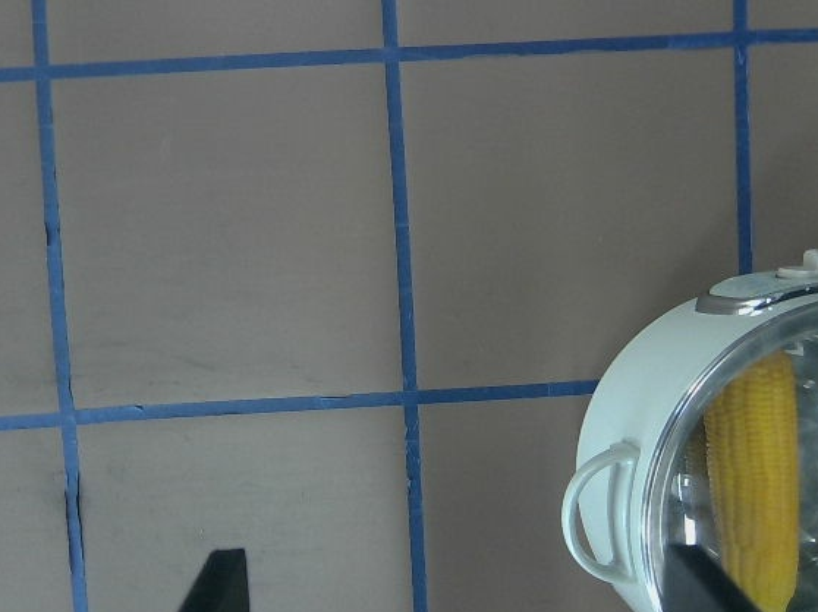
left or right from the gripper to the corn: right
forward gap from the gripper tips along the approach axis to the corn (cm): 22.9
